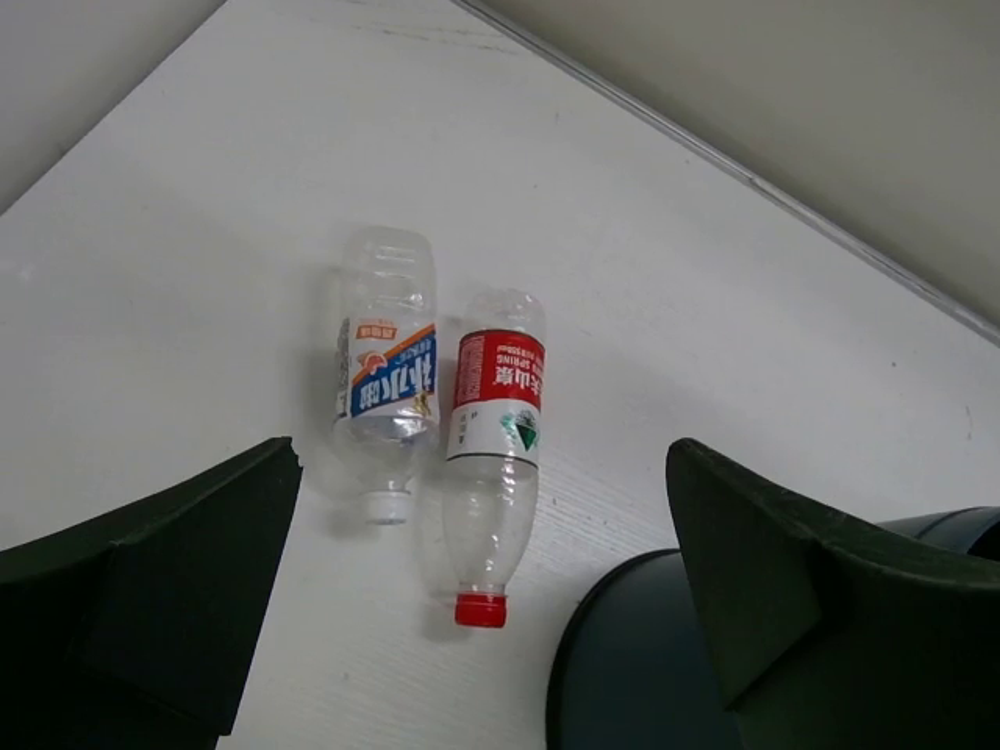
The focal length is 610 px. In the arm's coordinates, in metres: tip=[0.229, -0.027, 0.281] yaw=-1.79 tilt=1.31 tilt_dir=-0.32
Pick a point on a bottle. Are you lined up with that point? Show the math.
Bottle: at (491, 500)
Where the gripper would land if it went straight down: (350, 572)
Offset right in the image ≈ 0.080 m
Offset up in the image ≈ 0.041 m
Image right, in the arm's axes = (cos(yaw), sin(yaw)) = (cos(-1.79), sin(-1.79)) = (-0.217, -0.976)
Image up, in the arm's axes = (-sin(yaw), cos(yaw)) = (0.976, -0.217)
Move = offset right * image right + offset up * image up = 0.080 * (-0.217, -0.976) + 0.041 * (0.976, -0.217) = (0.023, -0.087) m
New position = tip + move = (0.229, -0.027) + (0.023, -0.087) = (0.252, -0.114) m
Length of the move = sqrt(0.023^2 + (-0.087)^2) = 0.090 m
Lined up (within 0.02 m)? 0.090 >= 0.02, so no
